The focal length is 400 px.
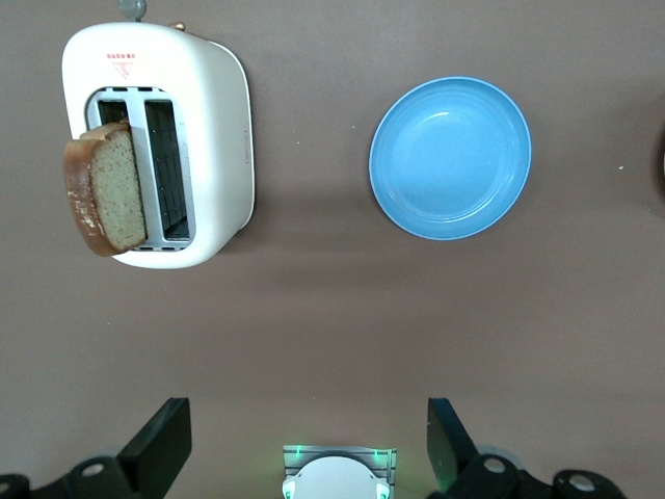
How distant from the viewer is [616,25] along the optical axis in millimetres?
458

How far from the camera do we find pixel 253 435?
0.681 meters

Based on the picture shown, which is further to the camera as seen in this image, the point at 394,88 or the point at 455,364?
the point at 455,364

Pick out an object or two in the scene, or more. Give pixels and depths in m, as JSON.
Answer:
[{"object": "white toaster", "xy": [197, 146], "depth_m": 0.358}]

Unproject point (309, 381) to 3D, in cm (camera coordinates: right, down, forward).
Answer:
(-4.2, 20.2, 63.9)

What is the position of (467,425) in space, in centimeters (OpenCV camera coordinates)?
(21.7, 28.4, 66.3)

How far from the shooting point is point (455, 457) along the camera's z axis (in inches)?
4.49

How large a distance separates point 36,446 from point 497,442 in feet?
2.618

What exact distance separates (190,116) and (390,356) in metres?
0.439

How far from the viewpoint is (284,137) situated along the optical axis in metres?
0.510

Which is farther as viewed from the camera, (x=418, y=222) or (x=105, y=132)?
(x=418, y=222)

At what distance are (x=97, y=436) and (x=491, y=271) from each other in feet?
2.324

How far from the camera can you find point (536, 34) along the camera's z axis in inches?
18.24

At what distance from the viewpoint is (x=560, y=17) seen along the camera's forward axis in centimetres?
45.7

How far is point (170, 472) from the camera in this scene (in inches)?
5.20

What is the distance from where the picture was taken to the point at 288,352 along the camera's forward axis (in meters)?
0.622

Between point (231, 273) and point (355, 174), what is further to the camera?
point (231, 273)

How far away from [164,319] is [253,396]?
187 millimetres
